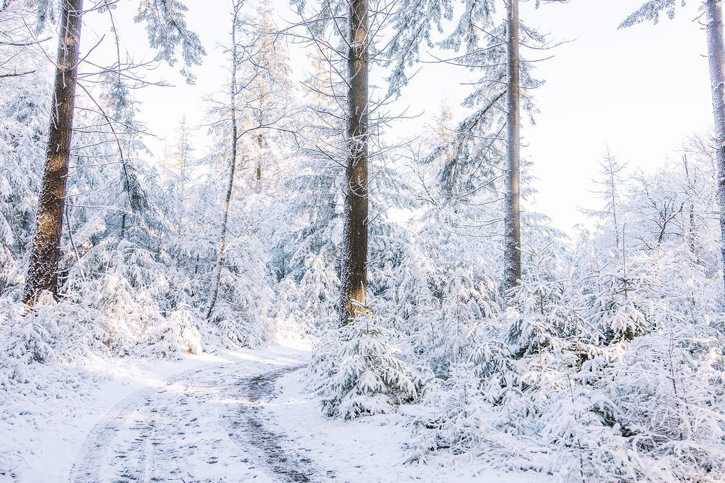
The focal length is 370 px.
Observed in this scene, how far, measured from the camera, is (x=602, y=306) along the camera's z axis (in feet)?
18.2

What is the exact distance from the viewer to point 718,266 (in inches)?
580

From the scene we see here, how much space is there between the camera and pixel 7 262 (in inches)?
513

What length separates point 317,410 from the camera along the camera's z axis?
269 inches

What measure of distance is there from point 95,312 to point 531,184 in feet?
66.8

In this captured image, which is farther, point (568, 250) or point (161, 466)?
point (568, 250)

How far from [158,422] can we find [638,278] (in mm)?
7873

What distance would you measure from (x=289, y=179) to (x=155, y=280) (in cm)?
742

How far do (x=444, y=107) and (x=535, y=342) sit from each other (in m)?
22.4

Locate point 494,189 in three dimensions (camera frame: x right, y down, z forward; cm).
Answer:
(414, -163, 1178)

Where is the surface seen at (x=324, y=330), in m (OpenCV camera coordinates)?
(-0.84, 1.96, 8.28)

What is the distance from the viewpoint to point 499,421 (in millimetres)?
4891

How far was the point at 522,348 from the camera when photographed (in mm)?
5746

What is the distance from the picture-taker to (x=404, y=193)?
17891mm

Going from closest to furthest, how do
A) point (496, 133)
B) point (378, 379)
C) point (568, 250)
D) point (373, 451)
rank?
point (373, 451) → point (378, 379) → point (496, 133) → point (568, 250)

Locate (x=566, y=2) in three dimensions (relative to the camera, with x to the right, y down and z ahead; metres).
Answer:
(5.38, -6.30, 9.88)

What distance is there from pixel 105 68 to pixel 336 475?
894 cm

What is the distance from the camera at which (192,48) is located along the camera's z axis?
445 inches

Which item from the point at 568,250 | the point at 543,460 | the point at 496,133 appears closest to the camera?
the point at 543,460

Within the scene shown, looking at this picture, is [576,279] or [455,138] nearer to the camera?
[576,279]

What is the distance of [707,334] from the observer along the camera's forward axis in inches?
221

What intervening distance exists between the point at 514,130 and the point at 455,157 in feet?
8.16

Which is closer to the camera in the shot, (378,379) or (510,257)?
(378,379)
